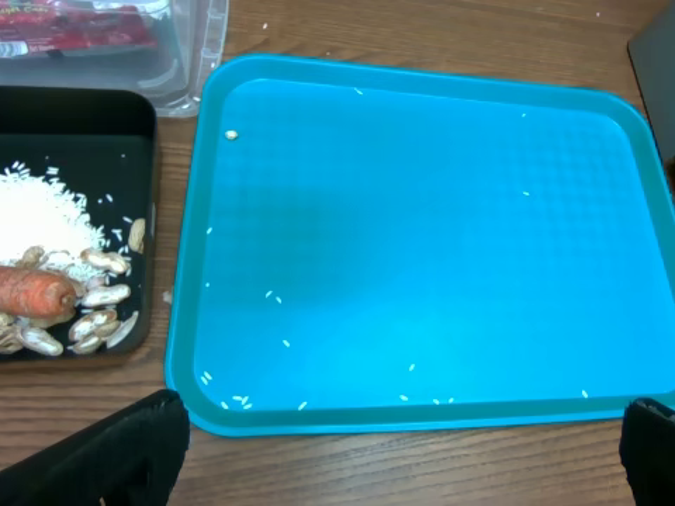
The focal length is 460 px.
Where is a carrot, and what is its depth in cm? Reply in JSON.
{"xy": [26, 293], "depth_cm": 26.0}
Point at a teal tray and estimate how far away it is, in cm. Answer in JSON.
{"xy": [438, 204], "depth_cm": 38.3}
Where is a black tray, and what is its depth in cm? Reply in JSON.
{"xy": [78, 131], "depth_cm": 33.5}
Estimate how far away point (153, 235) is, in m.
0.316
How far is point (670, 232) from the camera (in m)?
0.409
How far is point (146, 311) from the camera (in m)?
0.297
